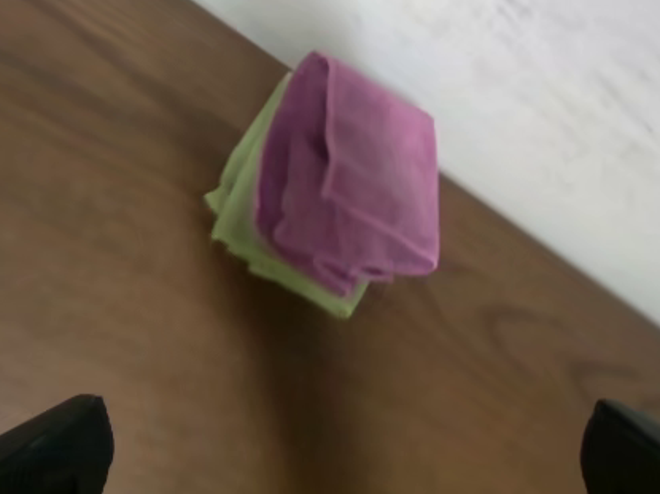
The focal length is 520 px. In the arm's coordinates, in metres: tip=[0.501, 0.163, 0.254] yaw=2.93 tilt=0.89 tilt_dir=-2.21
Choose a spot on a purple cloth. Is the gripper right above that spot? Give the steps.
Purple cloth: at (347, 181)
Spot straight below the gripper: (141, 413)
Offset right in the picture ≈ 0.093 m
Offset up in the picture ≈ 0.140 m
Picture right, in the arm's axes = (cos(yaw), sin(yaw)) = (cos(2.93), sin(2.93)) = (-0.978, 0.210)
Picture up, in the arm's axes = (-sin(yaw), cos(yaw)) = (-0.210, -0.978)
Move = offset right · picture right + offset up · picture up = 0.093 · (-0.978, 0.210) + 0.140 · (-0.210, -0.978) = (-0.120, -0.117) m
Goal = tip + move = (0.501, 0.163) + (-0.120, -0.117) = (0.381, 0.046) m
Distance to move = √((-0.120)² + (-0.117)²) = 0.168 m
Lined up (within 0.02 m)? 0.168 ≥ 0.02, so no
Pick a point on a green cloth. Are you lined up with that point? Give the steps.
Green cloth: at (231, 199)
Spot straight below the gripper: (141, 413)
Offset right in the picture ≈ 0.036 m
Offset up in the picture ≈ 0.140 m
Picture right, in the arm's axes = (cos(yaw), sin(yaw)) = (cos(2.93), sin(2.93)) = (-0.978, 0.210)
Picture up, in the arm's axes = (-sin(yaw), cos(yaw)) = (-0.210, -0.978)
Move = offset right · picture right + offset up · picture up = 0.036 · (-0.978, 0.210) + 0.140 · (-0.210, -0.978) = (-0.065, -0.129) m
Goal = tip + move = (0.501, 0.163) + (-0.065, -0.129) = (0.436, 0.034) m
Distance to move = √((-0.065)² + (-0.129)²) = 0.144 m
Lined up (within 0.02 m)? 0.144 ≥ 0.02, so no
